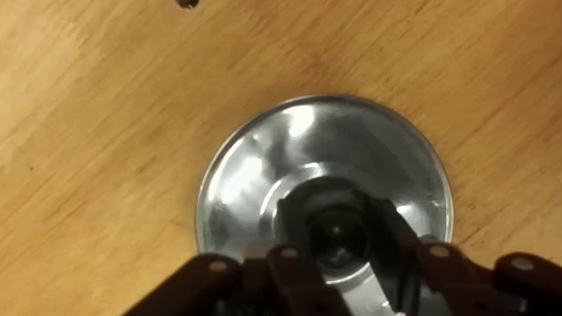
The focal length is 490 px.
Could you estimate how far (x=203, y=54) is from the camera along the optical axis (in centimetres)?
18.5

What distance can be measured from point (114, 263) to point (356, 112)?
11.3 centimetres

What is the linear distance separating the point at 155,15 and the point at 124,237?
0.088 meters

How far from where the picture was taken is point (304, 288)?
0.103 m

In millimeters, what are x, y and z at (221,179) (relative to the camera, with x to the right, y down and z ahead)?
(-22, 8, 181)

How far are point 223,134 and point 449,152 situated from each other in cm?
8.6

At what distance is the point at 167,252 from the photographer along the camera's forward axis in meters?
0.194

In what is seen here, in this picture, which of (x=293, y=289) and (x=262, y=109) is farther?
(x=262, y=109)

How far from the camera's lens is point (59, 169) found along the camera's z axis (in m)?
0.190

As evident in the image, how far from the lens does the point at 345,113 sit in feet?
0.589

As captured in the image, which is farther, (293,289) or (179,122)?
(179,122)

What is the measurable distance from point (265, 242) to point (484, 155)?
3.52 inches

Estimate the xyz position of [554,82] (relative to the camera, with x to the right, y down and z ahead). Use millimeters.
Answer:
(100, -27, 187)

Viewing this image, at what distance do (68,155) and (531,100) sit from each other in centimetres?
17.8

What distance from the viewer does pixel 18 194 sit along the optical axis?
19.1 cm

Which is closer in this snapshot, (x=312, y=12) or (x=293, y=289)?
(x=293, y=289)

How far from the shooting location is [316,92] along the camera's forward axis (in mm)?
187

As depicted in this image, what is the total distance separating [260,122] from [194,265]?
0.075 m

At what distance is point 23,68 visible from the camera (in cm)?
18.6

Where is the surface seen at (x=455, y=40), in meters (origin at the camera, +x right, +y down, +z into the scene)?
(0.064, -0.043, 0.185)

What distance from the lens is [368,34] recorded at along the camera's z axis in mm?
185
